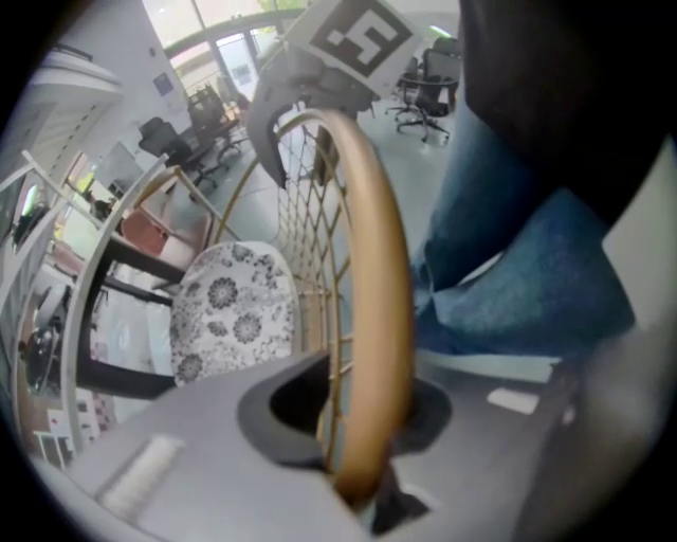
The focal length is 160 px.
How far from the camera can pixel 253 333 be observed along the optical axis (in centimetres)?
31.2

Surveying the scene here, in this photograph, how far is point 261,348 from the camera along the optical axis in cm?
29.1

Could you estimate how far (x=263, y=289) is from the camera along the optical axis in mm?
343

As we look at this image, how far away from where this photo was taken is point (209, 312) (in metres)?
0.34

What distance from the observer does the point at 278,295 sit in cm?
32.4

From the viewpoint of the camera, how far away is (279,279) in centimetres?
33.6

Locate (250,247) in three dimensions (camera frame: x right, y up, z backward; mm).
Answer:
(-224, 61, -359)

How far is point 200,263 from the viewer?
1.198 feet

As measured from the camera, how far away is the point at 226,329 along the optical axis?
0.33 m

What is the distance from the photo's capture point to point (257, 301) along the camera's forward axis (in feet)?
1.11

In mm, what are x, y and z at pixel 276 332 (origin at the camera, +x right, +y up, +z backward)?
(-130, -124, -296)

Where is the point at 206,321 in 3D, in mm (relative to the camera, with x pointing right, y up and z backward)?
(-349, -129, -332)

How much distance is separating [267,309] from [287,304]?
57mm

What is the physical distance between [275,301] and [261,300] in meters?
0.04
